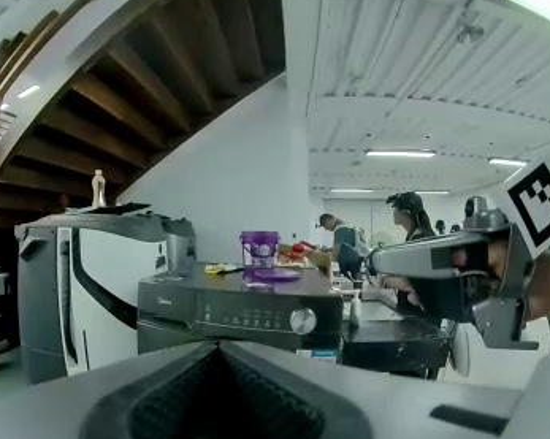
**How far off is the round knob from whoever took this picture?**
It's about 0.58 m away.

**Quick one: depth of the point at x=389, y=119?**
It's about 3.29 m away.

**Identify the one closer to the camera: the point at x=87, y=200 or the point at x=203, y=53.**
The point at x=203, y=53 is closer.

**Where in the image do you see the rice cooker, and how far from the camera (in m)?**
The camera can't see the rice cooker from here.

